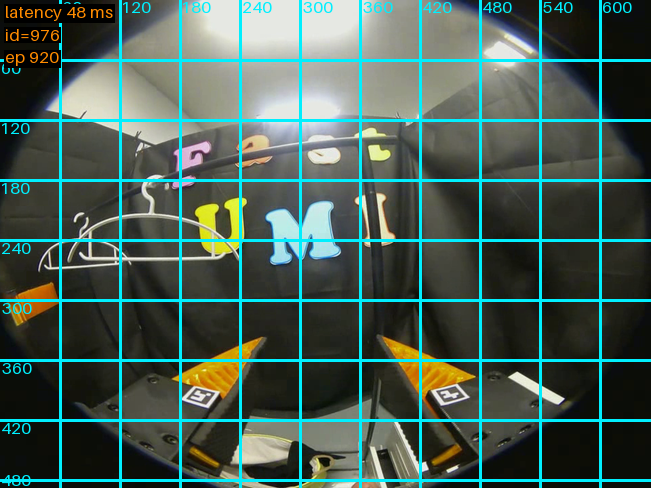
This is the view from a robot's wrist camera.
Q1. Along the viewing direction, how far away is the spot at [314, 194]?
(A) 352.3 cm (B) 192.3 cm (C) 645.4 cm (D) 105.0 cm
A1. (D)

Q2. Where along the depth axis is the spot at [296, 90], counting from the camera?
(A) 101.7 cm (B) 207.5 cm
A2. (B)

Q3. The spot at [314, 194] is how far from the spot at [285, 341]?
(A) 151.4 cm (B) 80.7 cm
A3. (B)

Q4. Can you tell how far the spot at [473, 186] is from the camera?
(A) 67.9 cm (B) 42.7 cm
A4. (A)

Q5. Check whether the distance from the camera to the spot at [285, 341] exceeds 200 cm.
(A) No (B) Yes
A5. (A)

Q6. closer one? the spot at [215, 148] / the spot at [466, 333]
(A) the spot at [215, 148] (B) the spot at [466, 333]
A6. (B)

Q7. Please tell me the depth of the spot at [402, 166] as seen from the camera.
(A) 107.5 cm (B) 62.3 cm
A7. (A)

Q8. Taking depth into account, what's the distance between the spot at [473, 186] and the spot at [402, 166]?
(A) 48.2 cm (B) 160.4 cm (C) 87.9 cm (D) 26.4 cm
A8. (A)

